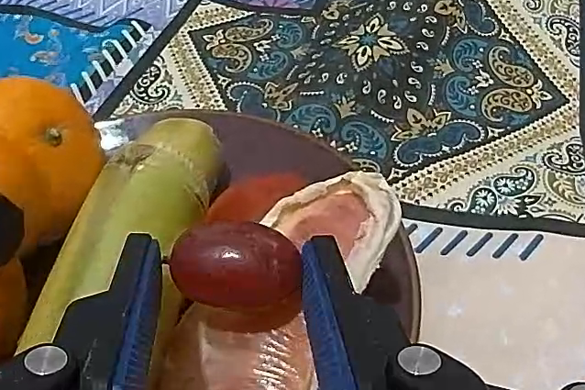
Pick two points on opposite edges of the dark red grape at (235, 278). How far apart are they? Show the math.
Actual size ≈ 1.9 cm
Edges: (235, 221), (235, 310)
Size in the image = 310 − 221 = 89 px
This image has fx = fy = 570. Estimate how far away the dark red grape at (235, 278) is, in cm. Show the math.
Depth = focal length × actual size / size in the image = 570 × 1.9 / 89 = 12.2 cm
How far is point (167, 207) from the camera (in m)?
0.142
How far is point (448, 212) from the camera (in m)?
0.210
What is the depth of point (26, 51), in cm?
32.8
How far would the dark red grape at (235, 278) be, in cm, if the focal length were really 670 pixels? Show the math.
Depth = focal length × actual size / size in the image = 670 × 1.9 / 89 = 14.3 cm
